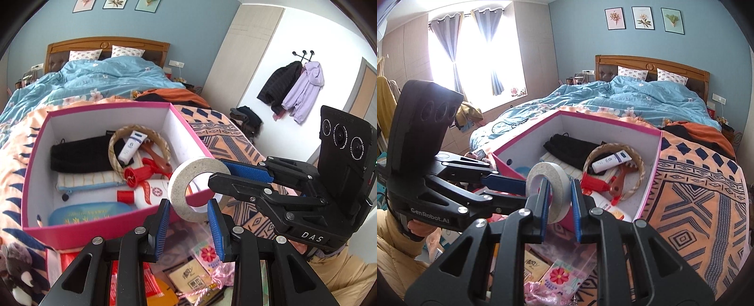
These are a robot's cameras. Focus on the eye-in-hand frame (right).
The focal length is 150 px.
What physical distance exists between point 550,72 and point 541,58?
347mm

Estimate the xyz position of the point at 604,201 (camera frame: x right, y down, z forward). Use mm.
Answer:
(80, 95, 237)

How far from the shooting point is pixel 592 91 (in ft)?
4.577

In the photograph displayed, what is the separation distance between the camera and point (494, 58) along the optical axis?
191.3cm

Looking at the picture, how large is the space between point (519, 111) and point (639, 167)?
1070 mm

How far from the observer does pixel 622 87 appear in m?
1.443

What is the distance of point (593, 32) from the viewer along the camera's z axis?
5.759 feet

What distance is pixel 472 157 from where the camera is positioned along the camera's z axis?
37.6 cm

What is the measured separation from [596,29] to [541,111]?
186.5cm

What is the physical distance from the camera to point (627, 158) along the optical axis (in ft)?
1.016

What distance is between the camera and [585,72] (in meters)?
2.271

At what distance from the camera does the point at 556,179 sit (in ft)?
0.383

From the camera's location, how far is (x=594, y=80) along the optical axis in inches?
87.10

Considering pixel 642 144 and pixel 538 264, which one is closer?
pixel 538 264

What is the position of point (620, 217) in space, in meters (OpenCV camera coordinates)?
(0.098, 0.114, 0.202)

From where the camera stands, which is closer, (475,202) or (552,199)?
(475,202)

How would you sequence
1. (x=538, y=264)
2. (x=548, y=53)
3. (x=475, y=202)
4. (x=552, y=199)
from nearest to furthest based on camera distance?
(x=475, y=202) → (x=552, y=199) → (x=538, y=264) → (x=548, y=53)

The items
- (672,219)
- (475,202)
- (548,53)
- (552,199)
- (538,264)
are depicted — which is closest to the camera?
(475,202)

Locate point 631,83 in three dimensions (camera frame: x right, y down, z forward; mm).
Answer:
(828, -755, 1418)

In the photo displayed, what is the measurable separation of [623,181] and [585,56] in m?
2.498

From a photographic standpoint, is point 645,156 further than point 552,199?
Yes

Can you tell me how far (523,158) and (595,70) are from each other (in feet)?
7.277

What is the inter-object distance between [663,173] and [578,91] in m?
1.265
